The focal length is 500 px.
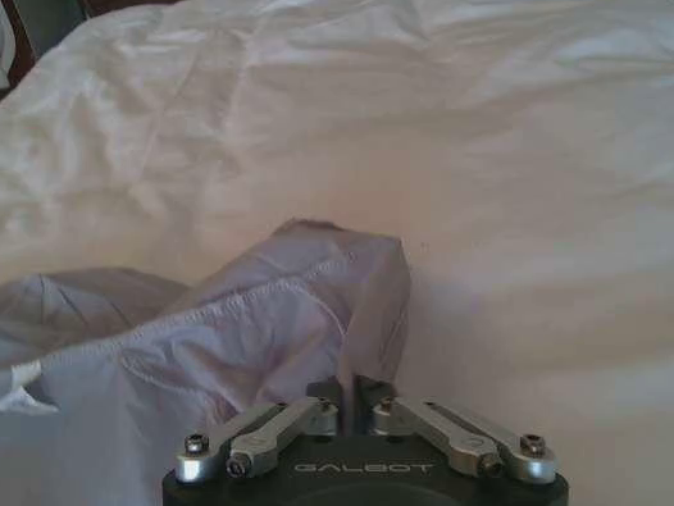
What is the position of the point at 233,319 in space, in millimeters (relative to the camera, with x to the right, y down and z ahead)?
(-57, 37, 277)

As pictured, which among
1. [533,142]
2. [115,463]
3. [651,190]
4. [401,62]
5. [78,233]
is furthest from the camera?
[401,62]

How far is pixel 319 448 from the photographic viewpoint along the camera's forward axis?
0.461ft

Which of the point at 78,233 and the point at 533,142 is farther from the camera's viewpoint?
the point at 78,233

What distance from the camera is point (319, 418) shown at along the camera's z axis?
0.170 meters

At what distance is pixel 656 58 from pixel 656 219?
9.76 inches

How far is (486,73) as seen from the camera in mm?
557

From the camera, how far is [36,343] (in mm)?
315

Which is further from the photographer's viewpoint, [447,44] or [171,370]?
[447,44]

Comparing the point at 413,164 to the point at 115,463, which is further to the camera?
the point at 413,164

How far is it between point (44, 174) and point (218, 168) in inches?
9.79

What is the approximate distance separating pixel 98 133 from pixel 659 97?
0.643m

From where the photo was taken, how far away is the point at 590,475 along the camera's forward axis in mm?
223

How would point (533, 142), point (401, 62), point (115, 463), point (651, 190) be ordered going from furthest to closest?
point (401, 62)
point (533, 142)
point (651, 190)
point (115, 463)

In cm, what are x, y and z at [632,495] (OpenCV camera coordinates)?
(12.7, 10.4, 21.3)

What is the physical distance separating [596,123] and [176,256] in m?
0.369

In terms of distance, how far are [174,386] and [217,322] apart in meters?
0.041

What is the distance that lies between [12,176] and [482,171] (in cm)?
57.4

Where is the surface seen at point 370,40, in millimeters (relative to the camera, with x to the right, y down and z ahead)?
(49, -311, 749)

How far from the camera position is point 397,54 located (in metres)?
0.684

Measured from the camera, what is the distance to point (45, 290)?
1.161 feet

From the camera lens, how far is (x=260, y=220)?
0.434m

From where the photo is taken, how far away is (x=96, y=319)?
1.111 feet
